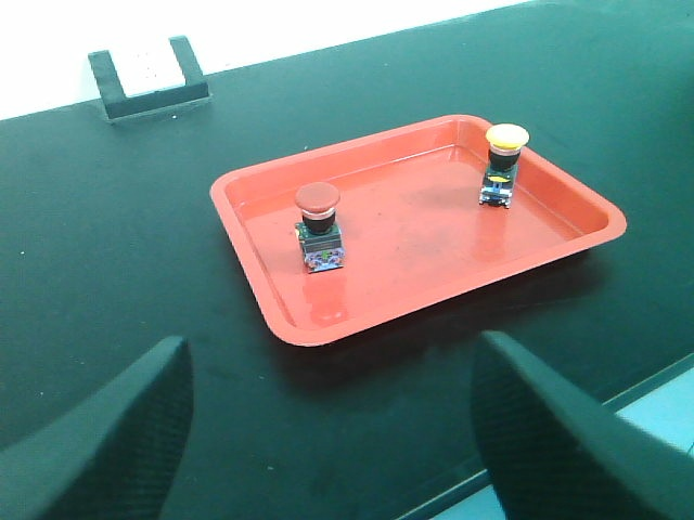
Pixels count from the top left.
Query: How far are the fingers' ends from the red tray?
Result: 397 mm
